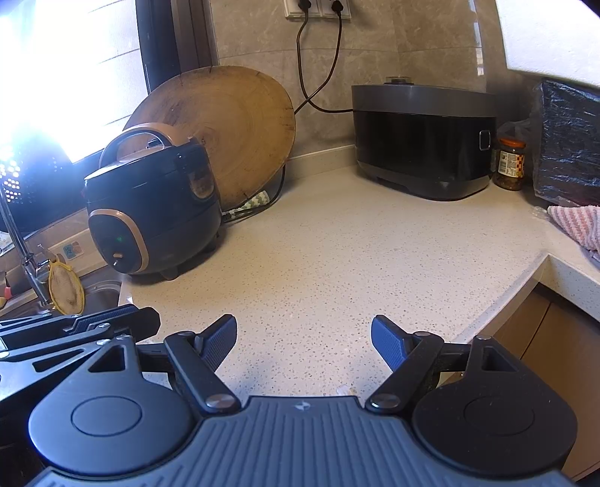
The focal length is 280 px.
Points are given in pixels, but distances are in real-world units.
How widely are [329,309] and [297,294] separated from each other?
48mm

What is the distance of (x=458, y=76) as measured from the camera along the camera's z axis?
0.562 m

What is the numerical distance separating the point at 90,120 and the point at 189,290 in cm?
56.3

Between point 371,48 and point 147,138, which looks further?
point 371,48

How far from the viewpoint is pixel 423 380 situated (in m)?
0.064

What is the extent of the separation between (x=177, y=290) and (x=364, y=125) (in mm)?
503

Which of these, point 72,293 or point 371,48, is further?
point 371,48

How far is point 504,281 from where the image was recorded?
0.279 m

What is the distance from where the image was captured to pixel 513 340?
38.3 cm

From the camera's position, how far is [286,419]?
0.169 feet

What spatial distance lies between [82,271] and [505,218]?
86.5 cm

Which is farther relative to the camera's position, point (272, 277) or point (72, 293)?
point (72, 293)

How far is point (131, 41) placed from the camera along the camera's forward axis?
0.458 m

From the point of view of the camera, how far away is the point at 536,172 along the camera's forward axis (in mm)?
401

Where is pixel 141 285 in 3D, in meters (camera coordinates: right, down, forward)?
(-0.254, 0.053, 0.387)

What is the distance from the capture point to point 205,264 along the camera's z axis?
1.365ft

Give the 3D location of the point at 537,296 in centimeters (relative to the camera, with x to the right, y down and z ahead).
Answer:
(38.5, 7.3, 33.6)
